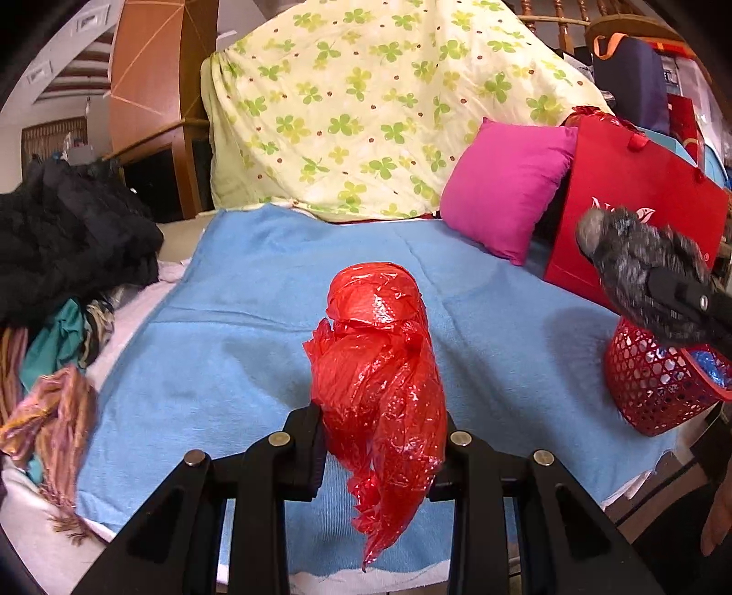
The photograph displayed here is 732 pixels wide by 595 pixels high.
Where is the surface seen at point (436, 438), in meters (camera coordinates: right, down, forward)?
(0.020, 0.034, 0.070)

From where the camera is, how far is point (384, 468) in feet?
0.22

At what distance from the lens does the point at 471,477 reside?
0.194 feet

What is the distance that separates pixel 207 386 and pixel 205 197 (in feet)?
3.16

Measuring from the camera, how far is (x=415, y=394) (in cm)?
7.6

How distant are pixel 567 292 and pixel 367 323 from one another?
19.97 inches

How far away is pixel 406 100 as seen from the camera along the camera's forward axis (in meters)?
0.83

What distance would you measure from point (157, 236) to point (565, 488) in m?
0.87

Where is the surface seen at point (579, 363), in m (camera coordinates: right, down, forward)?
(0.280, 0.065, 0.281)

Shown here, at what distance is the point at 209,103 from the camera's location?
0.75 metres

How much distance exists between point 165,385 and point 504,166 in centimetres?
73.5

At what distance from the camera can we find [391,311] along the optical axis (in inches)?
3.74

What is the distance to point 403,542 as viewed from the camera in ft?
0.52

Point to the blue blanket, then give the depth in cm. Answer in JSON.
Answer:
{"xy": [229, 343], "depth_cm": 35.1}

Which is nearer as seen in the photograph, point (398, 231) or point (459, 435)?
point (459, 435)

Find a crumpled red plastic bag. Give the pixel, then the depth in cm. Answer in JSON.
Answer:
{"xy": [380, 366], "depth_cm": 8.0}

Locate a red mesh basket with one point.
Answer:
[641,380]

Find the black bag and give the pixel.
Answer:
[641,275]

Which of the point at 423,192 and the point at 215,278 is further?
the point at 423,192

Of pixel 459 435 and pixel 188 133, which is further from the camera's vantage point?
pixel 188 133

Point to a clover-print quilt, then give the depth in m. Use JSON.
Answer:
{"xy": [375, 105], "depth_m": 0.852}

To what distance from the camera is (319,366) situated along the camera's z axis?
0.09 m
